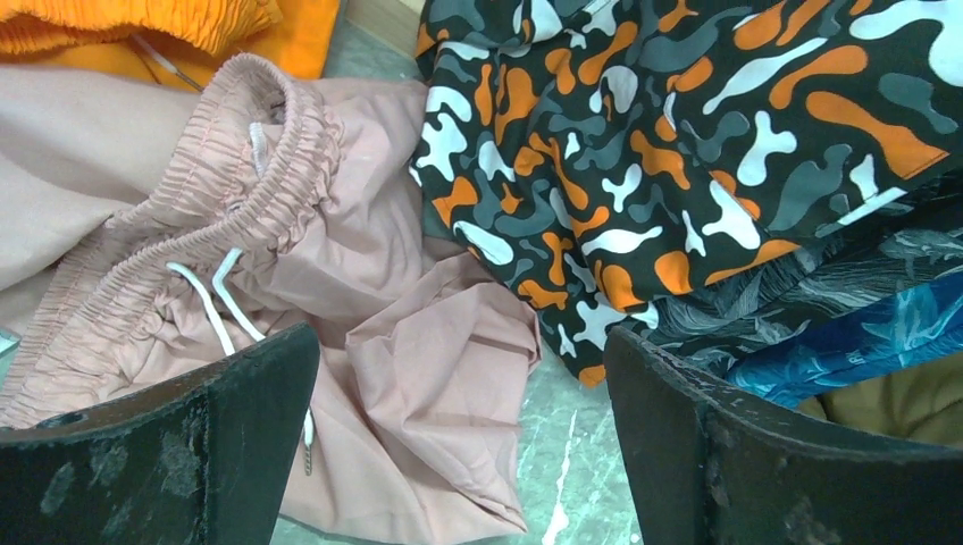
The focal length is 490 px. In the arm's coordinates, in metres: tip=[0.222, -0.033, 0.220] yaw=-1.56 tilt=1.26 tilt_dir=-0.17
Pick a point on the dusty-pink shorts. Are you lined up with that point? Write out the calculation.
Dusty-pink shorts: pixel (386, 307)
Going straight down, the gripper lands at: (334, 384)
Error right in the picture ≈ 0.024 m
Error up in the picture ≈ 0.048 m
Picture right, in the arm's axes = (cos(yaw), sin(yaw)) = (cos(-1.56), sin(-1.56)) = (0.011, -1.000)
Picture up, in the arm's axes = (-sin(yaw), cos(yaw)) = (1.000, 0.011)
Move = error right × picture right + error up × picture up = 0.024 × (0.011, -1.000) + 0.048 × (1.000, 0.011) = (0.048, -0.023) m
New position = tip + move = (0.222, -0.033) + (0.048, -0.023) = (0.270, -0.056) m
Distance to move = √(0.048² + (-0.023)²) = 0.053 m
Lined up (within 0.02 m)? 0.053 ≥ 0.02, so no
